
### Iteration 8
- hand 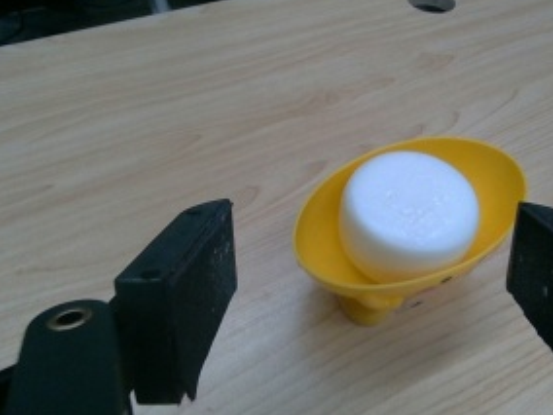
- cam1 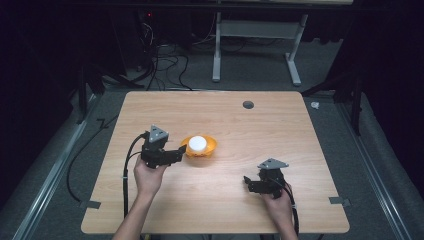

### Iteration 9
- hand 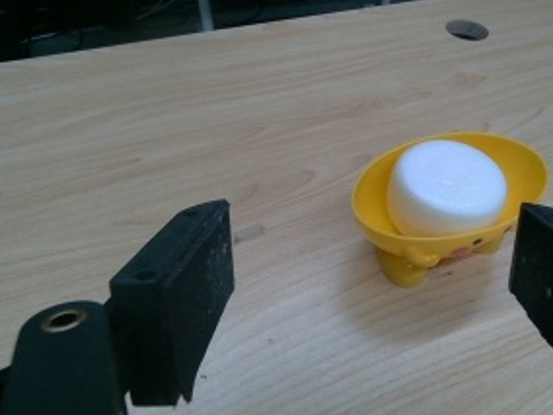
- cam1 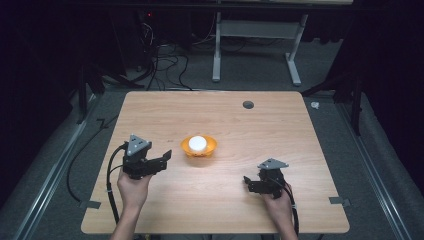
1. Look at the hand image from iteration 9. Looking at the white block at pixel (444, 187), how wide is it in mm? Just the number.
64
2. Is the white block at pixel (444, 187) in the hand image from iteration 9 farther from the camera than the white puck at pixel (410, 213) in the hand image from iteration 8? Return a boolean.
true
